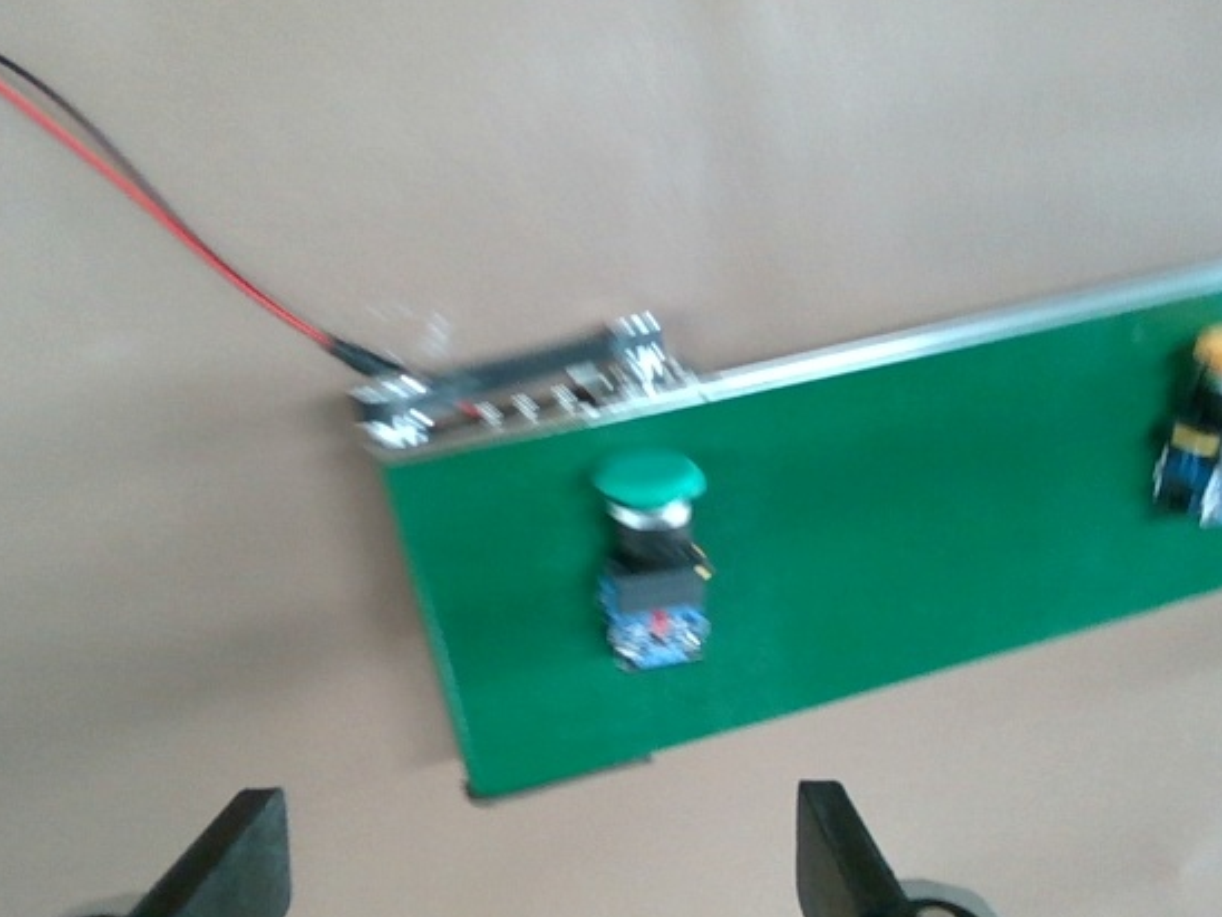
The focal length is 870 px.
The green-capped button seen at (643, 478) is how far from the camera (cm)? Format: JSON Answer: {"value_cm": 32.8}
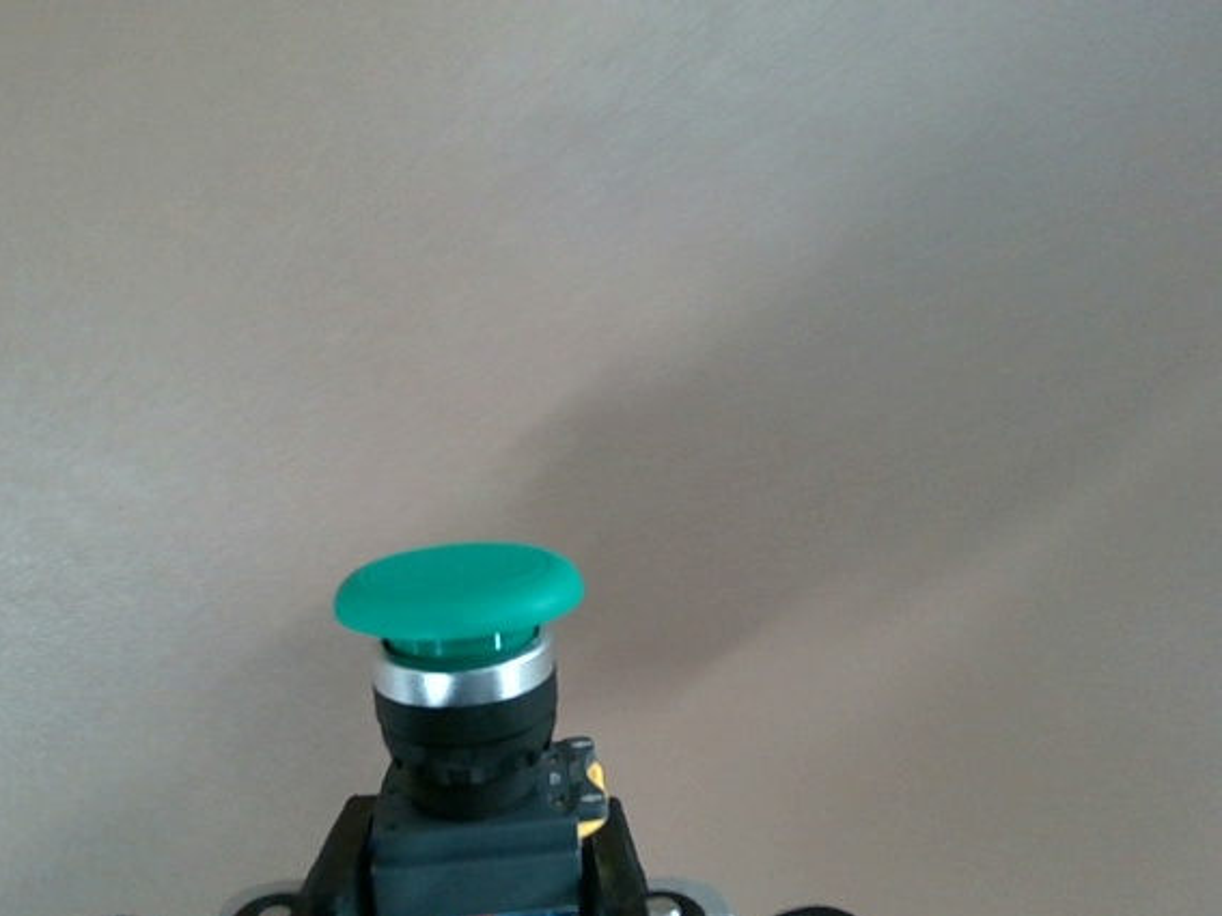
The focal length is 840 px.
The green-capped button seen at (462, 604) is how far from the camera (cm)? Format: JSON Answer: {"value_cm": 12.5}
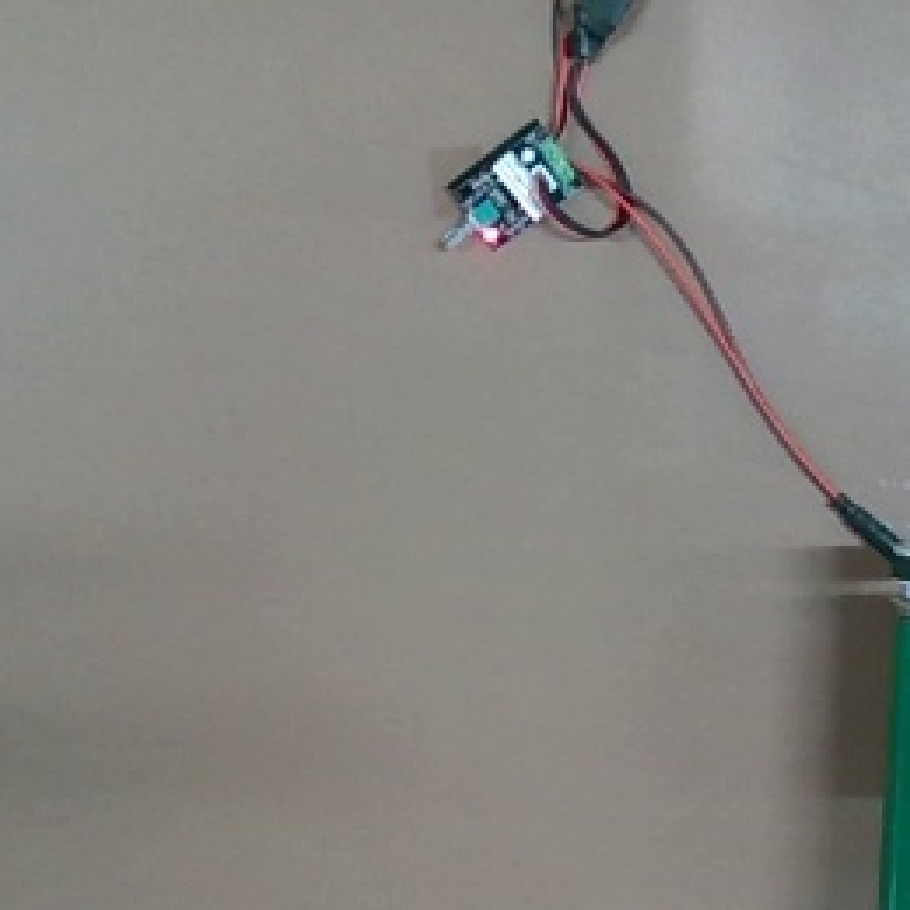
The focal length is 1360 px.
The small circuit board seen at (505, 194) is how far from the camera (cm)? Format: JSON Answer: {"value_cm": 58.8}
